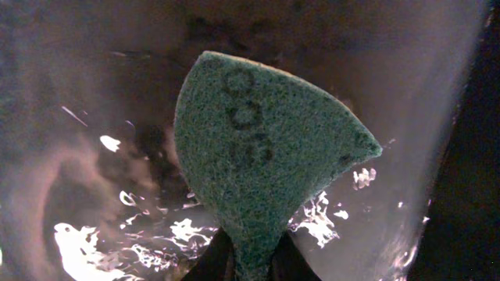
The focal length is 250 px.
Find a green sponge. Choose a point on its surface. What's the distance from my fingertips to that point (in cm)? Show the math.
Where the fingertips would meet: pixel (248, 230), depth ≈ 9.5 cm
Green sponge: pixel (271, 137), depth ≈ 7.3 cm
Ahead = object depth − fingertip depth = 7.3 − 9.5 = -2.2 cm
Right of the fingertips ≈ 0.7 cm
Down from the fingertips ≈ -3.5 cm
Straight-line distance = √(ahead² + right² + down²) = √((-2.2)² + 0.7² + (-3.5)²) = 4.2 cm
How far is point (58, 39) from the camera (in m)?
0.081
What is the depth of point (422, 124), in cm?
10.3
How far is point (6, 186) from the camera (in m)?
0.090
